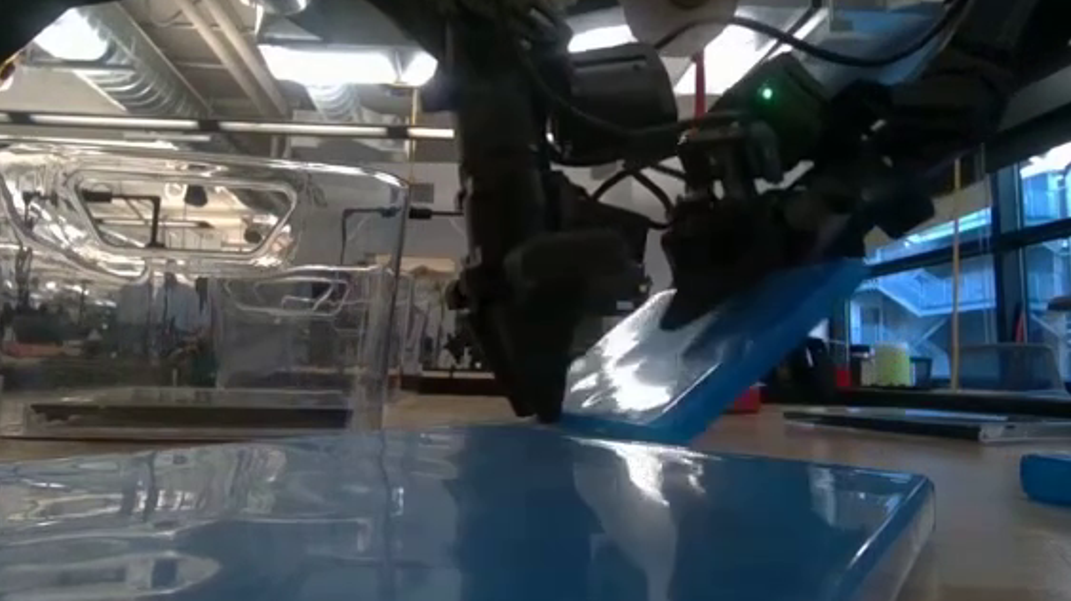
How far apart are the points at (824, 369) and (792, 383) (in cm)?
3.2
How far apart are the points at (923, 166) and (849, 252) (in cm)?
9.1
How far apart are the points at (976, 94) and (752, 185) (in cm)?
15.1
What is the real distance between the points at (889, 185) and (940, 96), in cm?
5.7
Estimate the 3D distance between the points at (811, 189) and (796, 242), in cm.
4.6
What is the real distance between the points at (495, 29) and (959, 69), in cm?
29.1
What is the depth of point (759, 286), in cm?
38.5
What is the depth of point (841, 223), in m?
0.375
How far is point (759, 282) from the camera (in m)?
0.383
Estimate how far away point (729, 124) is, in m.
0.351
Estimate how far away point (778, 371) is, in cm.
41.4
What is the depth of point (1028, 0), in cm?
39.3
